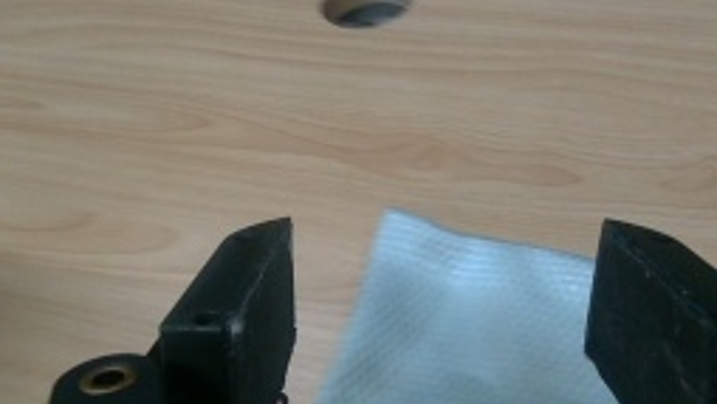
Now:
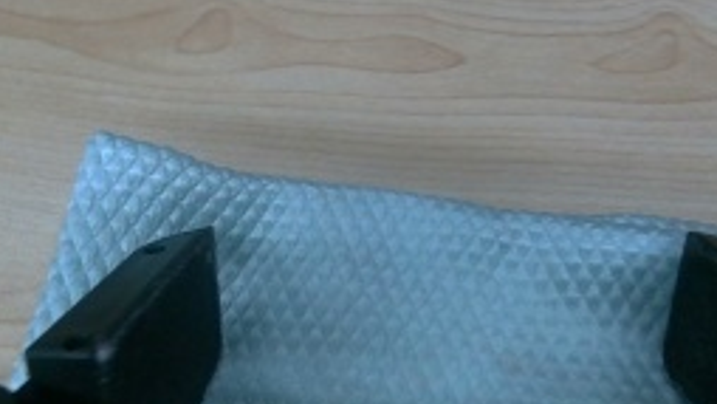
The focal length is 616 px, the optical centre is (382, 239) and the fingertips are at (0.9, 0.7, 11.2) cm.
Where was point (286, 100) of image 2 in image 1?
[476, 197]
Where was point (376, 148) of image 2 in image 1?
[526, 226]
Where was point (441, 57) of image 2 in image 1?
[566, 177]
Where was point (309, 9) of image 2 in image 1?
[488, 147]
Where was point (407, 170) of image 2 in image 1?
[542, 237]
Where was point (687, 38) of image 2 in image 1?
out of view
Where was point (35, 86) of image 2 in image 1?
[335, 184]
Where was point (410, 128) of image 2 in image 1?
[546, 216]
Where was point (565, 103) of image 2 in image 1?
[641, 206]
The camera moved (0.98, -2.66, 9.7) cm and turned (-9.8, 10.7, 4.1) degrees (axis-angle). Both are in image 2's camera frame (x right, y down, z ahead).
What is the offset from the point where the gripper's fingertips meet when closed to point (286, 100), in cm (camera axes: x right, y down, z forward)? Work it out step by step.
Match in image 1: (476, 197)
Lens distortion: small
With the camera's turn undone = (476, 197) rotated by (9.8, -10.7, -4.1) degrees = (354, 87)
Disparity in x = 354 − 286 = 68 px
Pixels from centre = 354 − 382 = -28 px
Depth = (focal length × move right − pixels from centre × move ahead) / disparity = (616 × 0.98 − (-28) × 9.7) / 68 = (603.68 − (-271.6)) / 68 = 875.28 / 68 = 12.9 cm
Right of the camera = (x − centre x) × depth / focal length = (286 − 382) × 12.9 / 616 = -2.0 cm
Down from the camera = (y − centre y) × depth / focal length = (100 − 239) × 12.9 / 616 = -2.9 cm
From the fingertips = (right, down, depth) − fingertips = (-2.0, -2.9, 12.9) − (0.9, 0.7, 11.2) = (-2.9, -3.6, 1.7) cm
Would closing now pinch that exact spot? no
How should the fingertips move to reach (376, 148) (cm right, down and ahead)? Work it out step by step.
Match in image 1: (526, 226)
Lens distortion: small
With the camera's turn undone = (526, 226) rotated by (9.8, -10.7, -4.1) degrees = (405, 114)
Disparity in y = 114 − 148 = -34 px
Pixels from centre = 114 − 239 = -125 px
Depth = (focal length × move down − pixels from centre × move ahead) / disparity = (616 × (-2.66) − (-125) × 9.7) / (-34) = (-1638.56 − (-1212.5)) / (-34) = -426.06 / (-34) = 12.5 cm
Right of the camera = (x − centre x) × depth / focal length = (376 − 382) × 12.5 / 616 = -0.1 cm
Down from the camera = (y − centre y) × depth / focal length = (148 − 239) × 12.5 / 616 = -1.8 cm
From the fingertips = (right, down, depth) − fingertips = (-0.1, -1.8, 12.5) − (0.9, 0.7, 11.2) = (-1.0, -2.5, 1.3) cm
Would closing now pinch that exact spot? no
